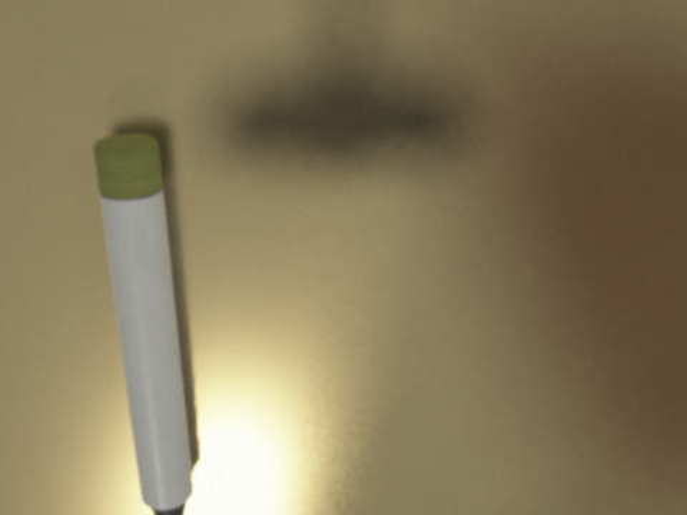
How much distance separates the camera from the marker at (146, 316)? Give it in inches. 8.5
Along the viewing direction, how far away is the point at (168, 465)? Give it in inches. 9.4
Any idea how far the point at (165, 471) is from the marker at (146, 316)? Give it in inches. 2.1
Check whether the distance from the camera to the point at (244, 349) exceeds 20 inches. No.
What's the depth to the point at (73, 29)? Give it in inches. 8.0
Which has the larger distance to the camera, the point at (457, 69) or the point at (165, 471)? point at (165, 471)
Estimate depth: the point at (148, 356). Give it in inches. 8.7
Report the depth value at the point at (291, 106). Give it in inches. 8.2
